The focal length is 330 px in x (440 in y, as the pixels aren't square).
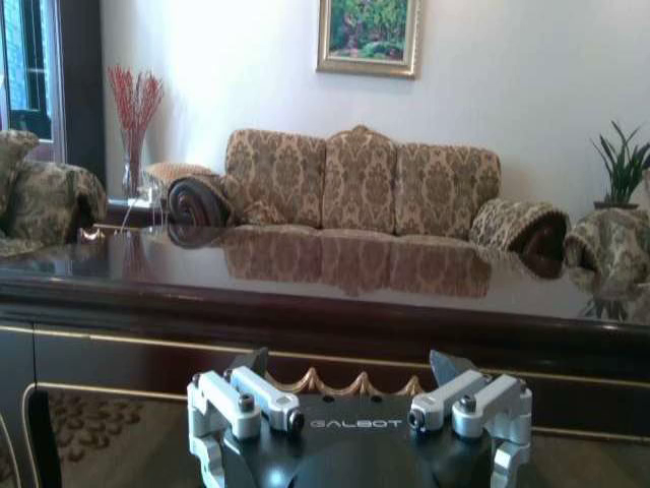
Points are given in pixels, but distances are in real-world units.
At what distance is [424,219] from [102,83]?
108.82 inches

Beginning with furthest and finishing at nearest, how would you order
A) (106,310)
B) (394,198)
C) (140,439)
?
(394,198), (140,439), (106,310)

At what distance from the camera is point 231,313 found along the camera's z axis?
695 mm

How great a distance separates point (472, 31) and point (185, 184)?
2337 mm

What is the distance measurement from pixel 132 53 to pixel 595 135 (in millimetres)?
3837

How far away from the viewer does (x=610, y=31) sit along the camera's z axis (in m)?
2.560

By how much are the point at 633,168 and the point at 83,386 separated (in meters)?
3.284

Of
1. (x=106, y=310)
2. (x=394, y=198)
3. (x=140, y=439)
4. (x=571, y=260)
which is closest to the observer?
(x=106, y=310)

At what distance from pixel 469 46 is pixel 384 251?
2.108 m

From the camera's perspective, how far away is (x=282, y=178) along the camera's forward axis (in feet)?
8.029

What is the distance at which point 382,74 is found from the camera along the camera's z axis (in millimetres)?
2669

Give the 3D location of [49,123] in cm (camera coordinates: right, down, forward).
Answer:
(-211.7, -72.4, 248.2)

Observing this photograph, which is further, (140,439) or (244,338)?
(140,439)

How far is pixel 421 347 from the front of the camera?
70.6 cm

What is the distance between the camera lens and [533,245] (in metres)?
1.810

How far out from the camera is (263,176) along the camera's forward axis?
2451mm

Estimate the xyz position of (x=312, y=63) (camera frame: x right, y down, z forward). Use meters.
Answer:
(-0.132, -1.149, 2.696)

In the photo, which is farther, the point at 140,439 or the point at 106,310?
the point at 140,439

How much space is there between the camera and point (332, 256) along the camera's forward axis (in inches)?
42.32

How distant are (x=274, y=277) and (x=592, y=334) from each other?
0.695 m

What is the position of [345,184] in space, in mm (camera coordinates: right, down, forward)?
(128, -367, 2445)

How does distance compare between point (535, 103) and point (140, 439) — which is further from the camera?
point (535, 103)

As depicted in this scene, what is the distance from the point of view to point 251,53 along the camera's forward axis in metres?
2.711
